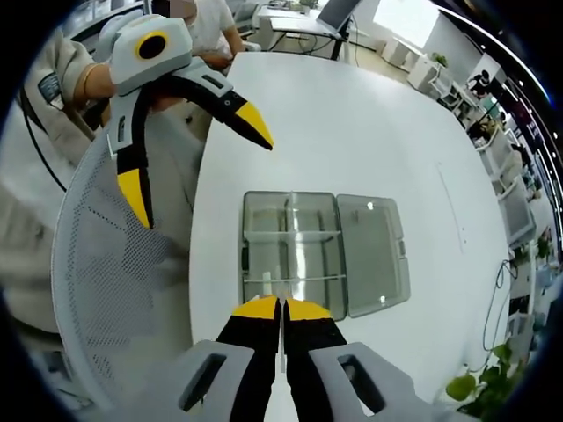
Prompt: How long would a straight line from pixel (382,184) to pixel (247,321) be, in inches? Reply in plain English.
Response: The distance from pixel (382,184) to pixel (247,321) is 13.1 inches.

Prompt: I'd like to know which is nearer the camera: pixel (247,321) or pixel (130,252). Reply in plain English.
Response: From the camera's viewpoint, the closer of pixel (247,321) and pixel (130,252) is pixel (247,321).

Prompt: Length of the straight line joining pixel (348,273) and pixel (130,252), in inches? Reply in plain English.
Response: Between pixel (348,273) and pixel (130,252), the distance is 11.2 inches.

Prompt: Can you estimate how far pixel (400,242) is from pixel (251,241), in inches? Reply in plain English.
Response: The 3D distance between pixel (251,241) and pixel (400,242) comes to 8.7 inches.

